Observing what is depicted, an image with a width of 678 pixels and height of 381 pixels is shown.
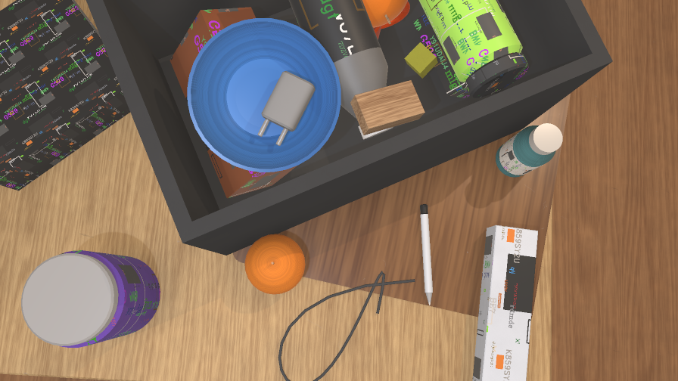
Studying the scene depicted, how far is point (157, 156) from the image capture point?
46.7 cm

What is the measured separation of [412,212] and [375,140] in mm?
96

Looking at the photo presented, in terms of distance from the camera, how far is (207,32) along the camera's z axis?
1.947 ft

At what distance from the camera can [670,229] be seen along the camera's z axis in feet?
4.762

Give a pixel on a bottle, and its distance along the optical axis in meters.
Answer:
(528, 150), 0.614 meters

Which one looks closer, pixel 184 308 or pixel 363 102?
pixel 363 102

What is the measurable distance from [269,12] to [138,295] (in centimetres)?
35.9

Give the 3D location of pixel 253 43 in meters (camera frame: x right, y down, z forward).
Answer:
(-0.077, -0.132, 0.531)

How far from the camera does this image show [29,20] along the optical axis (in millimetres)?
647

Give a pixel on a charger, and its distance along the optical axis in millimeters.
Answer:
(287,103), 526 millimeters

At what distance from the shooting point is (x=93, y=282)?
0.521 meters

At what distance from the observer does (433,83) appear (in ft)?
2.332

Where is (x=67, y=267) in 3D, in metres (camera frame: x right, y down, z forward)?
(-0.239, 0.068, 0.523)

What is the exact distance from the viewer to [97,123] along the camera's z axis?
0.666 metres

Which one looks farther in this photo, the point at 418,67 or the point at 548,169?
the point at 548,169

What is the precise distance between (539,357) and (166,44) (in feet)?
1.817

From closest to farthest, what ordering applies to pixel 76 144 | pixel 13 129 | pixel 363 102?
pixel 363 102 < pixel 13 129 < pixel 76 144

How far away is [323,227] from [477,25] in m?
0.287

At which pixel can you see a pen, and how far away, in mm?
[426, 252], 674 mm

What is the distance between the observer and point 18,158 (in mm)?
624
